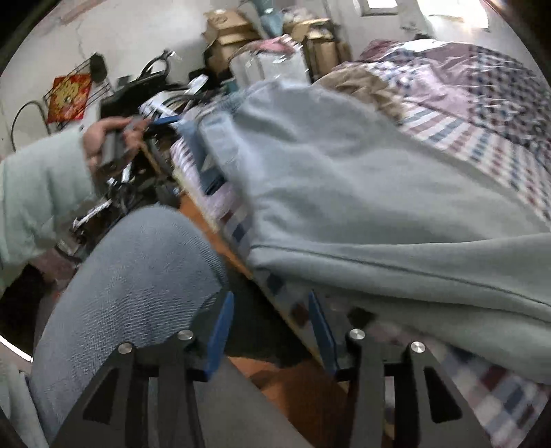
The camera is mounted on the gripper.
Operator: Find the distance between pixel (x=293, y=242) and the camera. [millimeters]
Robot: The camera is 212 millimeters from pixel (x=293, y=242).
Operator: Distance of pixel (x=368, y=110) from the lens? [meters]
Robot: That's 0.284 meters.
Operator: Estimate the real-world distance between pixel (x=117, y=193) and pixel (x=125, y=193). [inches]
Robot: Estimated: 2.1 inches.
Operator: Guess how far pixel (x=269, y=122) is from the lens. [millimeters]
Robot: That's 359 millimeters.
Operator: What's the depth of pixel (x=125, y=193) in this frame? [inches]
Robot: 40.4 inches.
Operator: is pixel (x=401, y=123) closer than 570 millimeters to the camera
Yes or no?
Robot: yes
